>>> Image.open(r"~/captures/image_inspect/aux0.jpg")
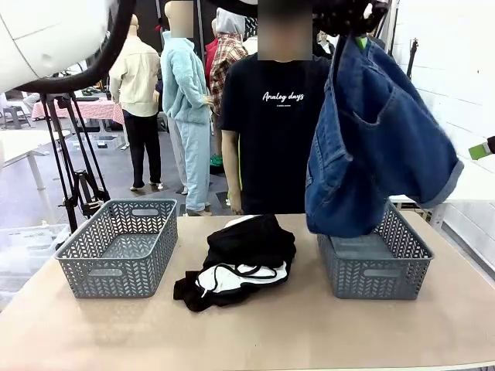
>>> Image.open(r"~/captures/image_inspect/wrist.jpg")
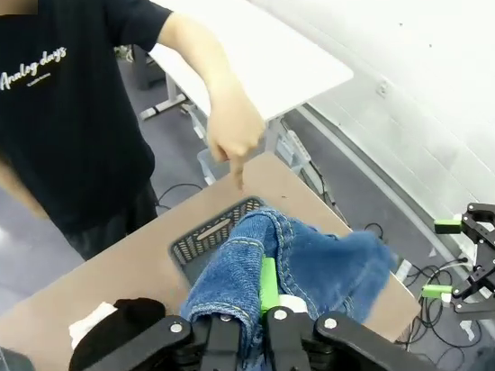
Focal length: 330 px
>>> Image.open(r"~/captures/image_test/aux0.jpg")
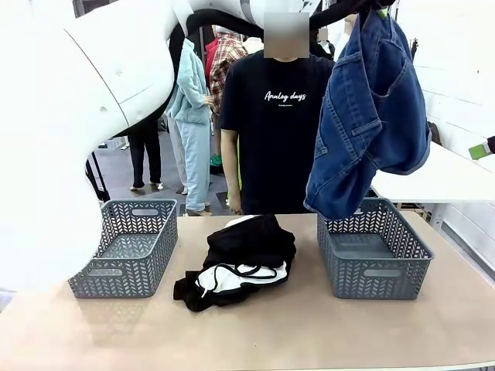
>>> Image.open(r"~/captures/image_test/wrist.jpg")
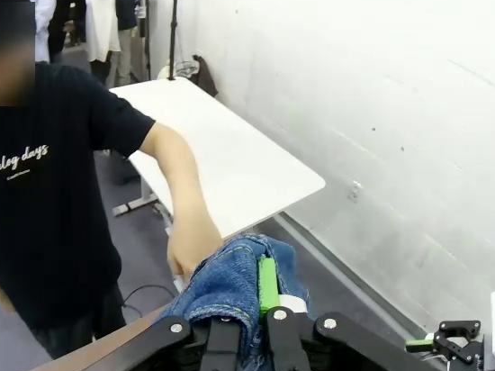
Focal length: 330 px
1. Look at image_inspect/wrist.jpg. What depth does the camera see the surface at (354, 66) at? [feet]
roughly 5.7 feet
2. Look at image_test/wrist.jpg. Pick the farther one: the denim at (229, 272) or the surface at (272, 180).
the surface at (272, 180)
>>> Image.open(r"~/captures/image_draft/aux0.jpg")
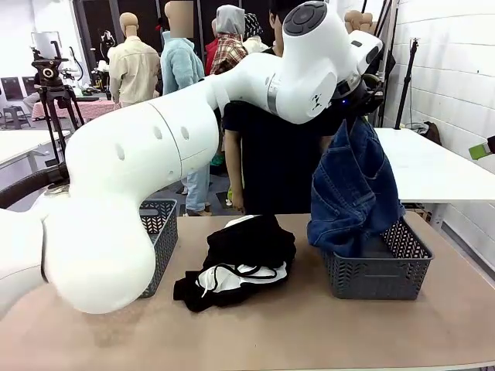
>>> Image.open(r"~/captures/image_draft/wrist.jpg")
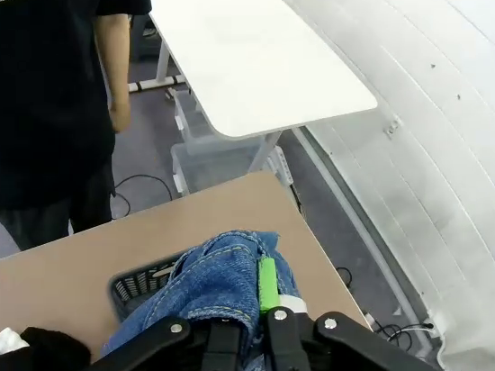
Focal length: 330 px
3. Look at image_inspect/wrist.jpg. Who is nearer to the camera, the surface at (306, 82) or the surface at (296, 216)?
the surface at (296, 216)
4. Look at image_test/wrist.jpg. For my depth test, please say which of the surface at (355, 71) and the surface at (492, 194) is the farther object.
the surface at (355, 71)
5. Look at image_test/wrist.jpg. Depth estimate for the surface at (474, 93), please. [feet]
roughly 3.5 feet
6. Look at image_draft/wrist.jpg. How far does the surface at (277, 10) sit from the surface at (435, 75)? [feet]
roughly 2.5 feet
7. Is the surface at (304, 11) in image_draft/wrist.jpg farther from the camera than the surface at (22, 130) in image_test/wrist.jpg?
yes
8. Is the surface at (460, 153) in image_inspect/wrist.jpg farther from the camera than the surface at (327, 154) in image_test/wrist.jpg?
no
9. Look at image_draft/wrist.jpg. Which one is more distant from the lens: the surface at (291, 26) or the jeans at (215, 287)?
the surface at (291, 26)
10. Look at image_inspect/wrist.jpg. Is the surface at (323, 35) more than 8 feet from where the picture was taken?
no
